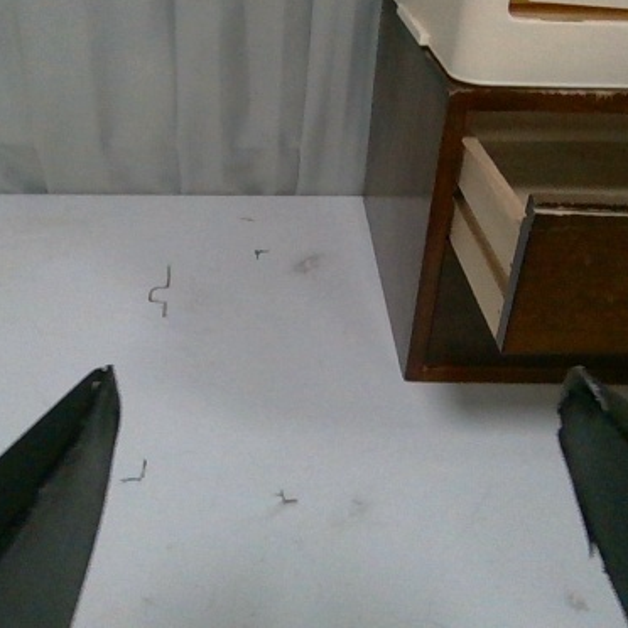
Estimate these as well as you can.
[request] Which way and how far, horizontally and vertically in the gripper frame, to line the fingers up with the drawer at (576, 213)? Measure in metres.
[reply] 0.12 right and 0.06 down
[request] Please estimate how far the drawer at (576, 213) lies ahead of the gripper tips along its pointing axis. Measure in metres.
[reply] 0.16
